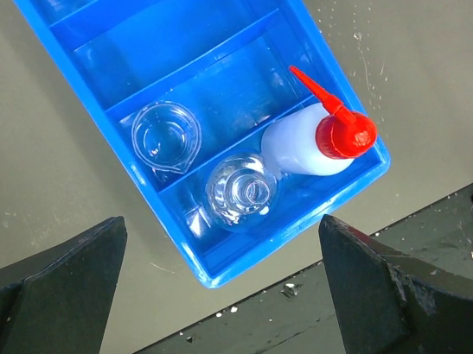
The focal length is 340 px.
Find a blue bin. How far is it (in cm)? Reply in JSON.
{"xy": [203, 42], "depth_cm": 35.0}
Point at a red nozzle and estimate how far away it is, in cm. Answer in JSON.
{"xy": [346, 134], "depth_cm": 22.4}
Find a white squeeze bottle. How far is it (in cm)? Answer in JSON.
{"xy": [316, 142], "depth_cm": 25.4}
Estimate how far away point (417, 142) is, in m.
0.395
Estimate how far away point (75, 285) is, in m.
0.100
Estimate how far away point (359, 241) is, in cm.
10.9
